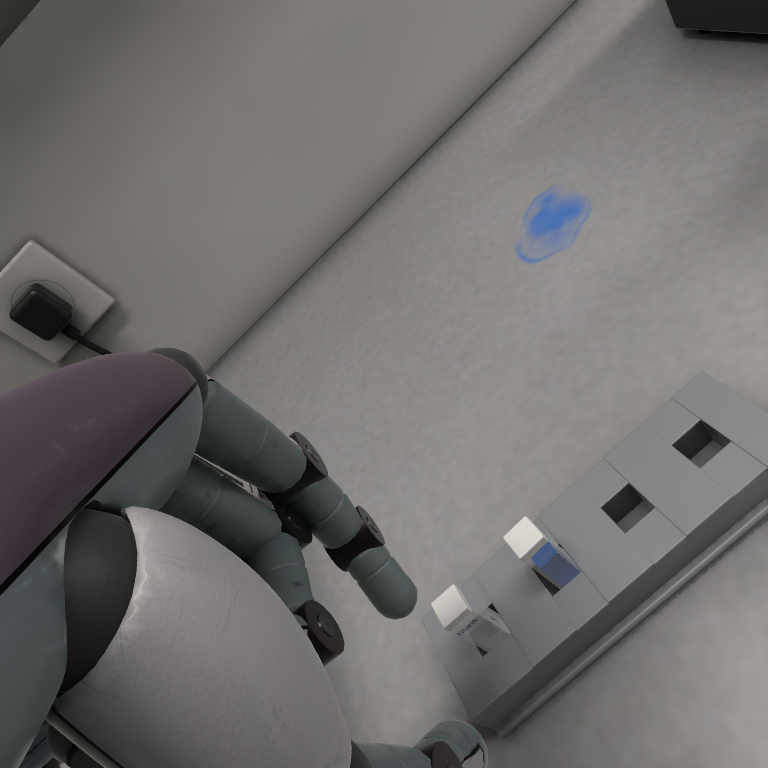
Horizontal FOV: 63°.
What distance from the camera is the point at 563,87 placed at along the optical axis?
52.8cm

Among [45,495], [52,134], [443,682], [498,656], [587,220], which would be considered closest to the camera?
[45,495]

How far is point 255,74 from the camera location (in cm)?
53.2

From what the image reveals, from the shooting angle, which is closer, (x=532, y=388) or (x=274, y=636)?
(x=274, y=636)

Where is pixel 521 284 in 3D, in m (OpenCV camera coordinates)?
(0.092, -0.067, 0.423)

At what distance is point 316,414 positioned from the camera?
1.608ft

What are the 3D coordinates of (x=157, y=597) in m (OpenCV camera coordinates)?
(-0.028, 0.026, 0.077)

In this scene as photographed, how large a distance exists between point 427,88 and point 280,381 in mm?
306

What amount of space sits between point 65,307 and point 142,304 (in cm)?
7.0

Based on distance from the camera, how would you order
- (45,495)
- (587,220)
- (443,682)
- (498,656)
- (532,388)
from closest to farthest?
1. (45,495)
2. (498,656)
3. (443,682)
4. (532,388)
5. (587,220)

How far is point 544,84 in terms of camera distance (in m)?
0.550

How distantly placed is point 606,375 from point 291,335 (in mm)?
325

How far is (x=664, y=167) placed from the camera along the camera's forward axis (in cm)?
39.9

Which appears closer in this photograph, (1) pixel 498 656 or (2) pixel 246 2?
(1) pixel 498 656

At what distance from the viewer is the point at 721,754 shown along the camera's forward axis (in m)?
0.220

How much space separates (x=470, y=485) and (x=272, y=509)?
7.97 inches

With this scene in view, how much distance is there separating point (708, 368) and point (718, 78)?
231 millimetres

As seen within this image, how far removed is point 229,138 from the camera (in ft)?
1.805

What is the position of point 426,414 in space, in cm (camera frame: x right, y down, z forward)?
(2.8, 2.0, 41.1)

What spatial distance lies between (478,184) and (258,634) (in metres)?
0.496

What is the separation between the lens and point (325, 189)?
60.2 centimetres

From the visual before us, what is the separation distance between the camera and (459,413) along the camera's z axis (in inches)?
15.47

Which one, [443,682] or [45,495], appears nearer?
[45,495]
